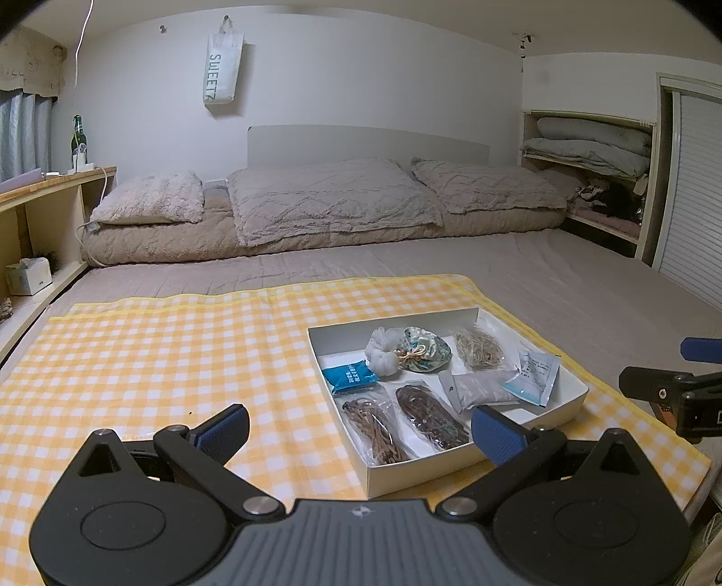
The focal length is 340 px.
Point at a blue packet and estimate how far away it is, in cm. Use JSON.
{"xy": [350, 377], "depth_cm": 44.1}
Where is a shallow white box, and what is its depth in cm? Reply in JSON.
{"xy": [569, 408], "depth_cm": 35.7}
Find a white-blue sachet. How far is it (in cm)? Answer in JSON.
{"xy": [533, 377], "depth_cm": 40.9}
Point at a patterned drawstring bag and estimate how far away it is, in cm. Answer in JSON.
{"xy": [427, 352], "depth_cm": 47.5}
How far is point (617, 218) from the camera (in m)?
1.155
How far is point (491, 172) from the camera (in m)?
1.312
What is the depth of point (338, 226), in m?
1.028
